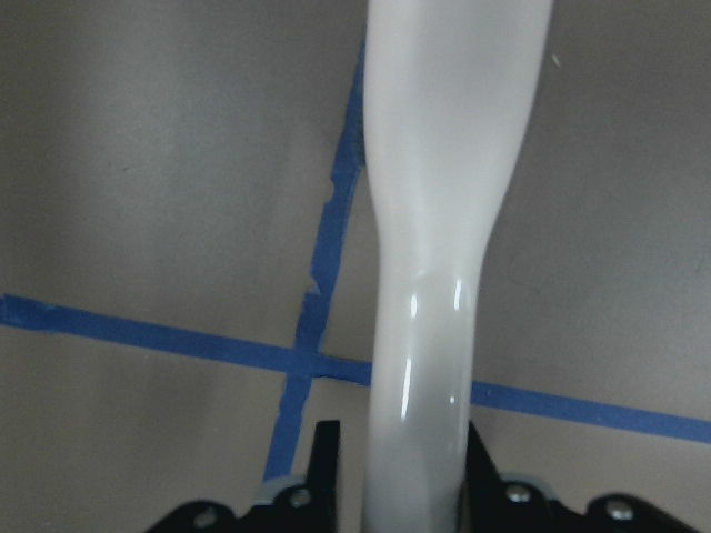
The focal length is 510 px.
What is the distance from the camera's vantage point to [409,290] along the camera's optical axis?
125 millimetres

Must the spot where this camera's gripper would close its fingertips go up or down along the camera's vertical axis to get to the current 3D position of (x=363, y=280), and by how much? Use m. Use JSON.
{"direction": "up", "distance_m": 0.054}

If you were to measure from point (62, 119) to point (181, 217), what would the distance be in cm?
4.4

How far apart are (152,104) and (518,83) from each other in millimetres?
106

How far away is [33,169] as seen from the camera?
6.22 inches

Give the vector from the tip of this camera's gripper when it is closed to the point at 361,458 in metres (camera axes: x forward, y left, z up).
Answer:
(0.039, 0.011, -0.016)

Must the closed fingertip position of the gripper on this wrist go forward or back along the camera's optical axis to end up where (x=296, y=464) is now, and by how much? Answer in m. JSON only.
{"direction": "forward", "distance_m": 0.038}

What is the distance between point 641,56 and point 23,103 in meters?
0.189

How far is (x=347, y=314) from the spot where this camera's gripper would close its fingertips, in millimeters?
49

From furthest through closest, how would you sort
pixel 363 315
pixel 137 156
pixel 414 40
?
pixel 363 315, pixel 137 156, pixel 414 40

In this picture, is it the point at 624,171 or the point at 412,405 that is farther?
the point at 624,171

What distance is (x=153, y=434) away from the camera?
0.621 ft

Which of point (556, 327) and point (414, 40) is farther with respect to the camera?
point (556, 327)

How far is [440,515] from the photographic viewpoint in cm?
12.8

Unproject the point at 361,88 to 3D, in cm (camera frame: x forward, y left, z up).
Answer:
(15.6, 0.0, 5.3)

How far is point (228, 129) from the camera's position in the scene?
0.158 m

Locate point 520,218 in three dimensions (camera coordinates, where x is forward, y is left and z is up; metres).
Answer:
(0.174, -0.054, 0.015)

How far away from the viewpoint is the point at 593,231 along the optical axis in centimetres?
17.7

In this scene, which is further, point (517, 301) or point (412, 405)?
point (517, 301)

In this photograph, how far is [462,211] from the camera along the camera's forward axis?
0.121 metres

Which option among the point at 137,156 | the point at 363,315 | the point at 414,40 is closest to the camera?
the point at 414,40

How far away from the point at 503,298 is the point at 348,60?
9.6 centimetres

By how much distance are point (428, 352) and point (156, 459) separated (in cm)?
12.7

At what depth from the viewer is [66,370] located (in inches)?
7.05

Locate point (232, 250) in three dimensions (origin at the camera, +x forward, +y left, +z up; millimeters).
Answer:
(170, 43, 4)

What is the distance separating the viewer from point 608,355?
0.192 meters
